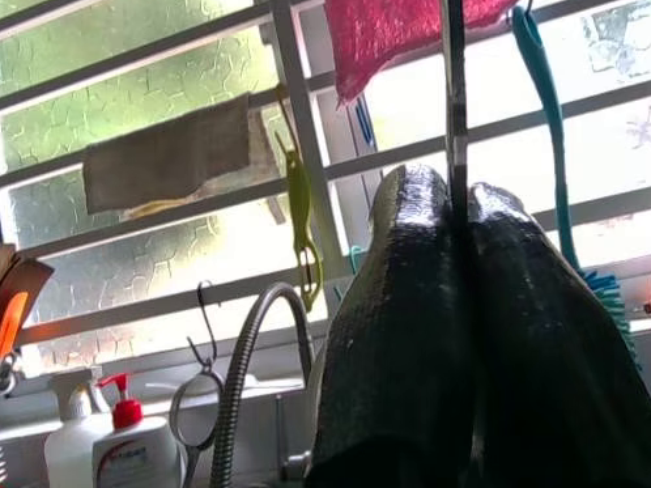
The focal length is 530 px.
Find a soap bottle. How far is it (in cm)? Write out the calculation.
Position in the image: (137, 461)
Edges: (93, 446), (178, 446)
Size in pixels = 178 - 93 = 85 px
True size ~ 8.7 cm
Depth = focal length * true size / size in pixels = 530 * 8.7 / 85 = 54.2 cm
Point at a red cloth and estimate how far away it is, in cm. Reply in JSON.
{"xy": [382, 5], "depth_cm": 62.1}
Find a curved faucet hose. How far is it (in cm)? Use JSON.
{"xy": [230, 398], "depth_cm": 38.2}
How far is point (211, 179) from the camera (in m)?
0.725
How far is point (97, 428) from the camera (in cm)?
59.8
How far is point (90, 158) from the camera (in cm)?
79.2
